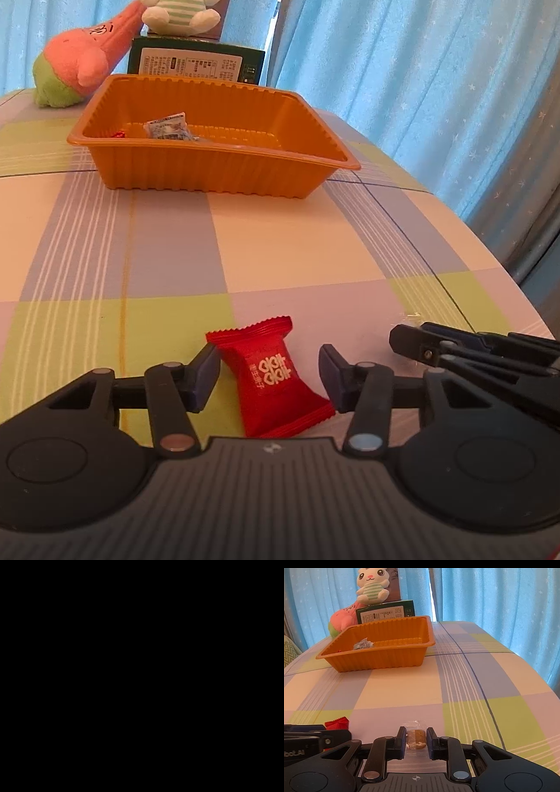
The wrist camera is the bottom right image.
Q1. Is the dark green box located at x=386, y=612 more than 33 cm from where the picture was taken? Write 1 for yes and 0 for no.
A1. 1

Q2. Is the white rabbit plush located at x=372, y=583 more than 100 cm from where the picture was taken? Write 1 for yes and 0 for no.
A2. 0

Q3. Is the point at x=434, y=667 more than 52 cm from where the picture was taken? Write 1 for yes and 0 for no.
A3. 0

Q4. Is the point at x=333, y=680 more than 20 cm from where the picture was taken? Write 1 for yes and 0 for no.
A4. 1

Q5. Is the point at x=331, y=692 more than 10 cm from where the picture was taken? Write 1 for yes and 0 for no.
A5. 1

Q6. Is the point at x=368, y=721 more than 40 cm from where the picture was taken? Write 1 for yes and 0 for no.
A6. 0

